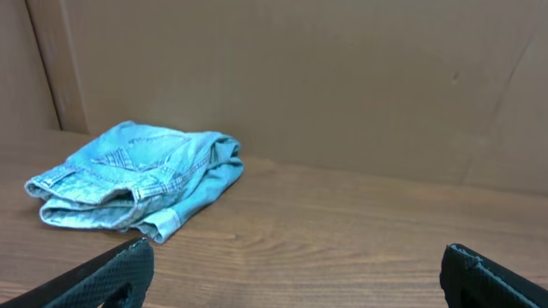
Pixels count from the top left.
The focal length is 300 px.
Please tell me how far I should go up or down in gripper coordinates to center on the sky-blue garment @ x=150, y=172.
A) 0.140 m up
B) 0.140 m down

B

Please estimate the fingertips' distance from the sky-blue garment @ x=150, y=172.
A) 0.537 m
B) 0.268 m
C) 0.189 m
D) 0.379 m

D

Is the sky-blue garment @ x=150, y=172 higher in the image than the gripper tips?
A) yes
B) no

A

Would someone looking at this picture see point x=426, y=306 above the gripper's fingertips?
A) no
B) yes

A

